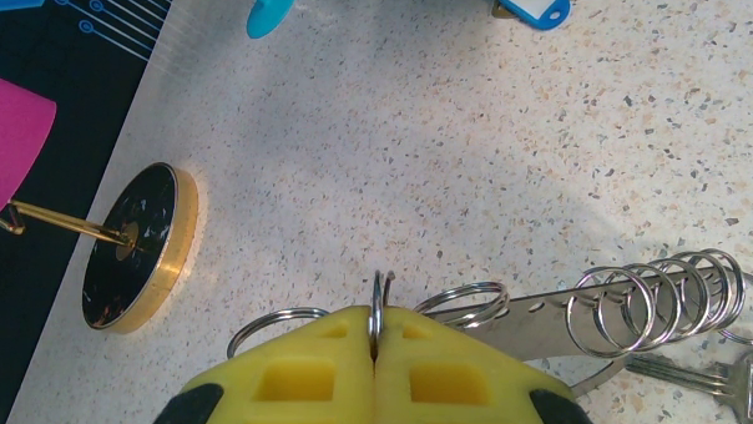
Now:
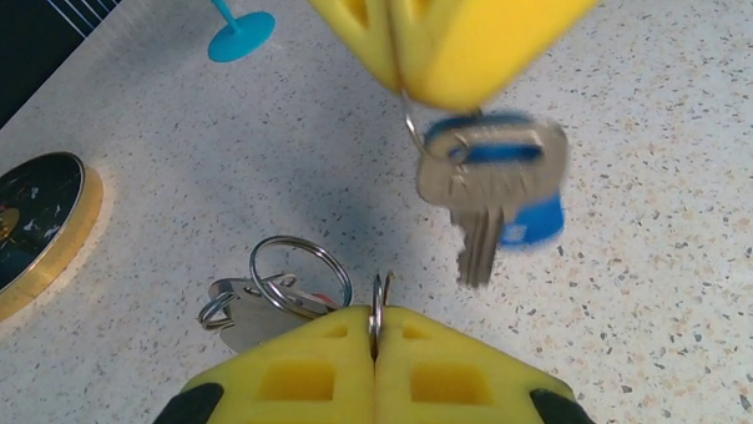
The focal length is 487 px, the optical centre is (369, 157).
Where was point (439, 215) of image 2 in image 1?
[493, 107]
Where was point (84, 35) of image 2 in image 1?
[146, 59]
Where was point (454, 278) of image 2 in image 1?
[522, 164]
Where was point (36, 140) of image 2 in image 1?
[136, 161]
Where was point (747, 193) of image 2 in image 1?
out of view
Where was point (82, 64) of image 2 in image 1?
[152, 84]
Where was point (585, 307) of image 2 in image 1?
[667, 150]
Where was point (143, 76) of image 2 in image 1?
[201, 75]
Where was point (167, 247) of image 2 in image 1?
[259, 217]
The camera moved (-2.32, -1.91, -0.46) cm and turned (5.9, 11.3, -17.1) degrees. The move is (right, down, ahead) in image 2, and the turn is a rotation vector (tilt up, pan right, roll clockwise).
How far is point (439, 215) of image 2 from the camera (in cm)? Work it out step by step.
Match in image 1: (493, 107)
Lens distortion: small
With the camera's turn undone = (493, 107) rotated by (-5.9, -11.3, 17.1) degrees = (397, 181)
Shift in x = 397 − 439 = -42 px
Pixels from centre = 397 − 369 = 28 px
Depth = (focal length × move right − pixels from centre × move ahead) / shift = (487 × (-2.32) − 28 × (-0.46)) / (-42) = (-1129.84 − (-12.88)) / (-42) = -1116.96 / (-42) = 26.6 cm
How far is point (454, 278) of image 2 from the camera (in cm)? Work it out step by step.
Match in image 1: (522, 164)
Lens distortion: small
With the camera's turn undone = (522, 164) rotated by (-5.9, -11.3, 17.1) degrees = (408, 242)
Shift in x = 408 − 454 = -46 px
Pixels from centre = 408 − 369 = 39 px
Depth = (focal length × move right − pixels from centre × move ahead) / shift = (487 × (-2.32) − 39 × (-0.46)) / (-46) = (-1129.84 − (-17.94)) / (-46) = -1111.9 / (-46) = 24.2 cm
